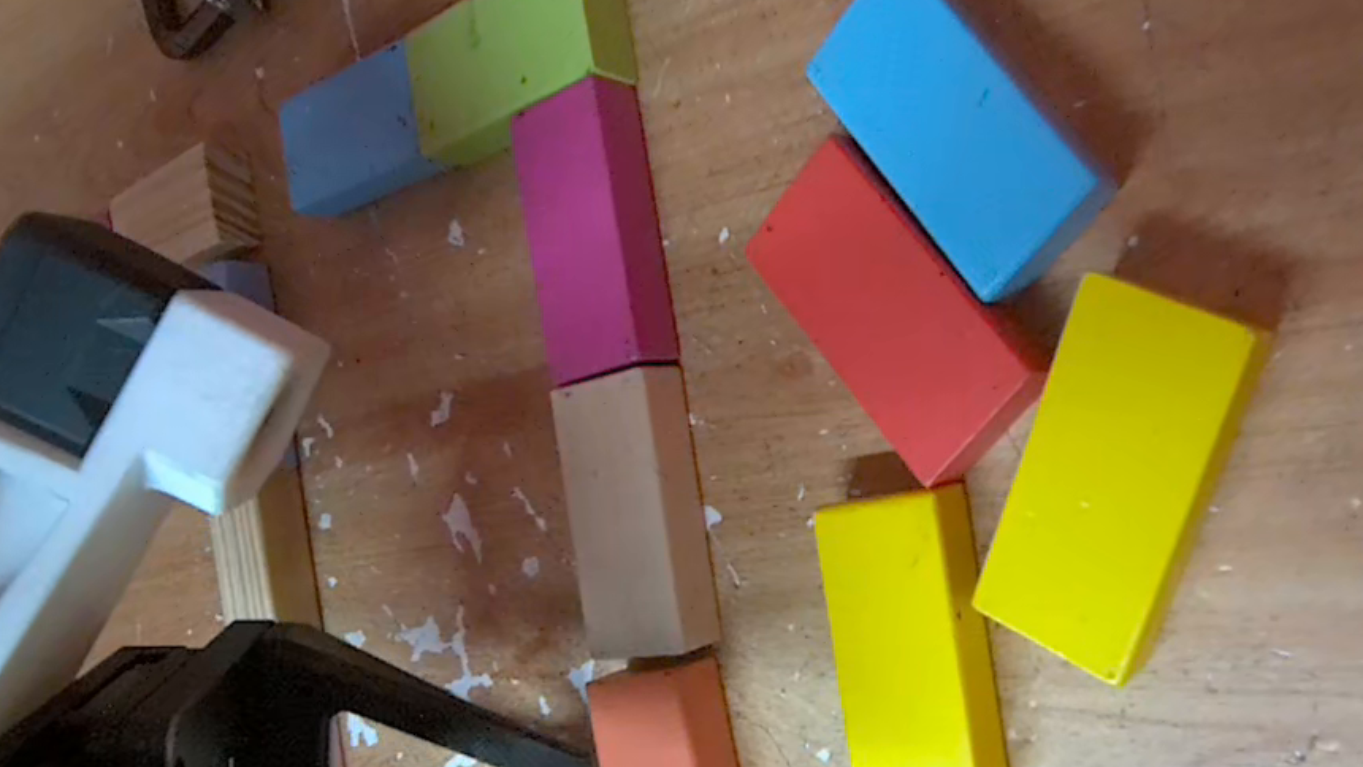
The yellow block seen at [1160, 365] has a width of 1.2 in.
